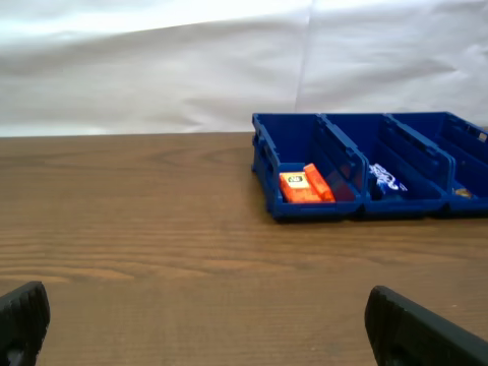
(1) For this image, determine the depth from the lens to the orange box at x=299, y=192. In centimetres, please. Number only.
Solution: 39.1
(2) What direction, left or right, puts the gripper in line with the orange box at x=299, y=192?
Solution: right
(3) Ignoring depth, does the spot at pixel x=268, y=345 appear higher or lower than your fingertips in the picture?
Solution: lower
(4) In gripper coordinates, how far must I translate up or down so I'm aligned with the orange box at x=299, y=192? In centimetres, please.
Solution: down: 11.0
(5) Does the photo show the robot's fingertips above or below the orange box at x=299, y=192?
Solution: below
